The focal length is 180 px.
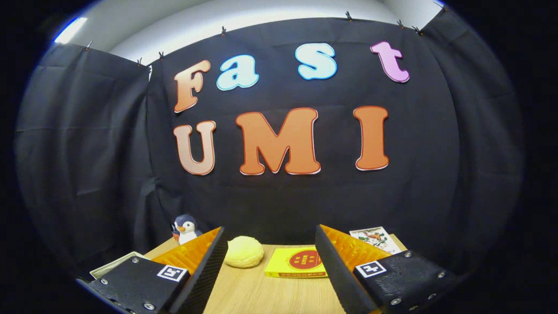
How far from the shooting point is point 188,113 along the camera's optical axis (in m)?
0.901

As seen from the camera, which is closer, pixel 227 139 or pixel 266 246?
pixel 266 246

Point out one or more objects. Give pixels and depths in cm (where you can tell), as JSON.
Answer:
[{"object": "little penguin plush", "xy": [186, 229], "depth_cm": 63.6}, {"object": "light wooden table", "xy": [265, 306]}, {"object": "red round emblem", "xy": [298, 263], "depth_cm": 50.3}, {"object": "booth", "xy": [298, 193], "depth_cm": 77.5}]

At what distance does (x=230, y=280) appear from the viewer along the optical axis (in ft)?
1.502

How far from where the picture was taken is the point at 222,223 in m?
0.893

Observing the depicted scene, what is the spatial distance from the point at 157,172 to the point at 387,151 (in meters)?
1.335

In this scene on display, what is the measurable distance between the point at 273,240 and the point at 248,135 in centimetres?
62.1

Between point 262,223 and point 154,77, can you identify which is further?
point 154,77

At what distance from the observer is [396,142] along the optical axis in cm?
65.8

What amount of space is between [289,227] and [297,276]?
13.50 inches

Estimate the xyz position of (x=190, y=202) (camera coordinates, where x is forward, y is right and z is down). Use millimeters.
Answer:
(952, -538, 319)

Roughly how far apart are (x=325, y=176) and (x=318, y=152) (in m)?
0.123

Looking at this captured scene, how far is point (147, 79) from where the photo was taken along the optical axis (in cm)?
97.4

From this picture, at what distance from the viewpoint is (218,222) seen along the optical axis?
0.900 meters

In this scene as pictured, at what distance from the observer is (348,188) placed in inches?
28.32

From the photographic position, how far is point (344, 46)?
0.669 meters

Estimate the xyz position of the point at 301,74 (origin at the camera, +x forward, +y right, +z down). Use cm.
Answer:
(73.2, 11.0, -44.0)

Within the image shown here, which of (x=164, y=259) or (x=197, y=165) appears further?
(x=197, y=165)
